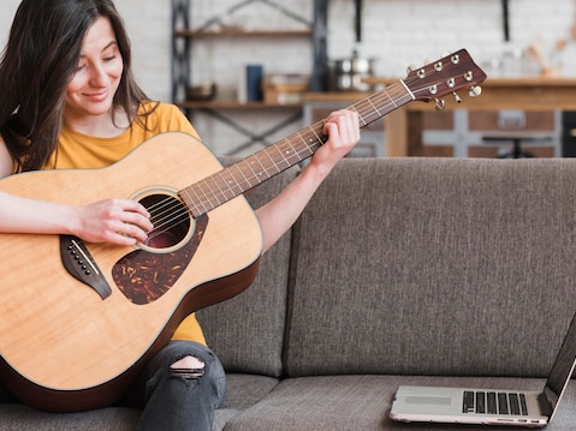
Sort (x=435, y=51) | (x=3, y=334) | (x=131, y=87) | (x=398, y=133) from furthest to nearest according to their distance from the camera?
(x=435, y=51) → (x=398, y=133) → (x=131, y=87) → (x=3, y=334)

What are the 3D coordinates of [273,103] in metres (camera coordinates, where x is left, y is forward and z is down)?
(0.09, 6.42, -0.68)

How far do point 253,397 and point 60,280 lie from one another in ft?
1.52

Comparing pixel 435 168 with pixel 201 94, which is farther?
pixel 201 94

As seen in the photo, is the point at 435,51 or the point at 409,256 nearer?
the point at 409,256

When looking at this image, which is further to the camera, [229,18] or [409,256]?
[229,18]

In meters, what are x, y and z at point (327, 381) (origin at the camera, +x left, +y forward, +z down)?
(-0.08, 2.12, 0.33)

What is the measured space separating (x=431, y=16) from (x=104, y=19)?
15.8 feet

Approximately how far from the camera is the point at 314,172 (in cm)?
198

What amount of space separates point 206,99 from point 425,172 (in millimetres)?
4521

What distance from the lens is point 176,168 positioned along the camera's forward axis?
76.2 inches

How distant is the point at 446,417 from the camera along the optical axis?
169 cm

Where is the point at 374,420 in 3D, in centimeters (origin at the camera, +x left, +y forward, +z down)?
(-14, 175, 34)

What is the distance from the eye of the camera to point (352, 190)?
224 centimetres

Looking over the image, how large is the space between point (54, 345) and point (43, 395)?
8 cm

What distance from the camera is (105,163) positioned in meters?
2.04

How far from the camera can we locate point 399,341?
84.5 inches

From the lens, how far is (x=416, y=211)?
7.20 ft

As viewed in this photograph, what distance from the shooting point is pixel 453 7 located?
258 inches

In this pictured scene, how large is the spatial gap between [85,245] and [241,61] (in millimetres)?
5096

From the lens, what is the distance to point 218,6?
680 centimetres

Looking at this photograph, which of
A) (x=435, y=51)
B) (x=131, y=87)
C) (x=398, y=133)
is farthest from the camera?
(x=435, y=51)

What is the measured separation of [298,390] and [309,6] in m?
4.95
